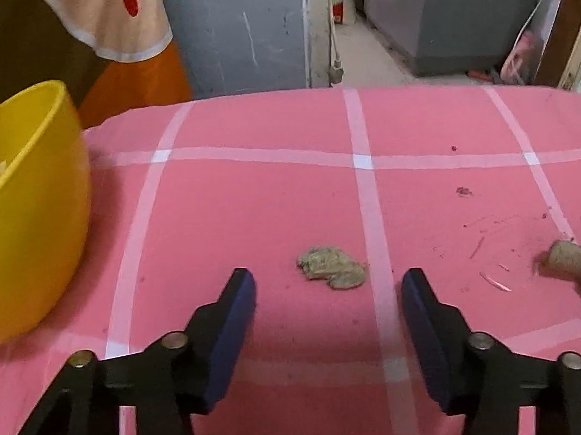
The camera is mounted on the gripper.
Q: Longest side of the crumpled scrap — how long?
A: My estimate is 27 millimetres.
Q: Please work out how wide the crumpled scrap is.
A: Looks like 14 millimetres.
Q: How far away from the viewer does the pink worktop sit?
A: Depth: 148 millimetres.
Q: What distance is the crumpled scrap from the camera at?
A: 125 millimetres.
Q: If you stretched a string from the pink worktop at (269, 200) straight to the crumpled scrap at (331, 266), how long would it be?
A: 44 millimetres or so.
